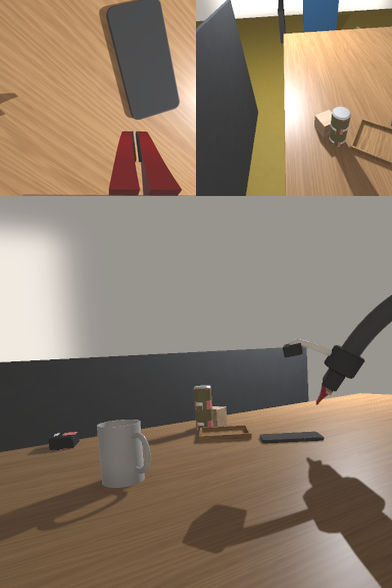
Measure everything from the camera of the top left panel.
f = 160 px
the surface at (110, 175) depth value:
22.6 cm
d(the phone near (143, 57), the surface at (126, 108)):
7.2 cm
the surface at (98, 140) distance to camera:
21.8 cm
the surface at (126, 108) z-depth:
21.4 cm
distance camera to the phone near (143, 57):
19.7 cm
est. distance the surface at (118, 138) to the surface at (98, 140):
2.7 cm
